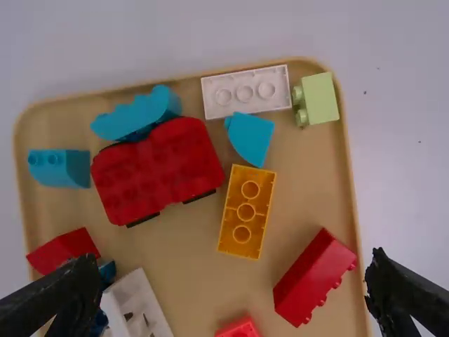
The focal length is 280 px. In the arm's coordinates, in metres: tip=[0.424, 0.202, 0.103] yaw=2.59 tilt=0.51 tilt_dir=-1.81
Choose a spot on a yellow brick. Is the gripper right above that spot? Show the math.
Yellow brick: at (246, 211)
Where the gripper would land: (256, 223)
Error right in the image ~ -0.007 m
Error up in the image ~ 0.008 m
Image right, in the arm's axes = (cos(yaw), sin(yaw)) = (cos(2.59), sin(2.59)) = (-0.852, 0.524)
Image up, in the arm's axes = (-sin(yaw), cos(yaw)) = (-0.524, -0.852)
Move = error right * image right + error up * image up = -0.007 * (-0.852, 0.524) + 0.008 * (-0.524, -0.852) = (0.002, -0.010) m
Goal = tip + move = (0.424, 0.202) + (0.002, -0.010) = (0.426, 0.192) m
Length of the move = sqrt(0.002**2 + (-0.010)**2) = 0.010 m
Lined up (within 0.02 m)? 0.010 < 0.02, so yes
